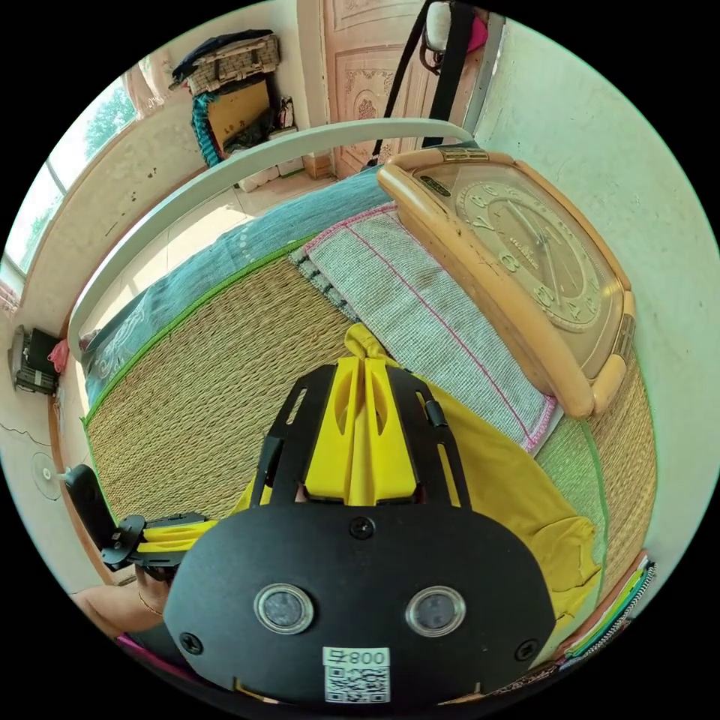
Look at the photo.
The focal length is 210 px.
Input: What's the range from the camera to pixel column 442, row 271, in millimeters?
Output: 190
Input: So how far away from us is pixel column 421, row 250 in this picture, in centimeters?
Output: 19.6
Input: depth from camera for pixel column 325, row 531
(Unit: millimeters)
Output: 43
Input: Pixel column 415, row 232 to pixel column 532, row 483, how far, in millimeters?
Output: 276
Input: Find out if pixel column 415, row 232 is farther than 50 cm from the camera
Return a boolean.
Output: False
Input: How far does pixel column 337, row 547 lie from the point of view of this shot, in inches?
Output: 1.6
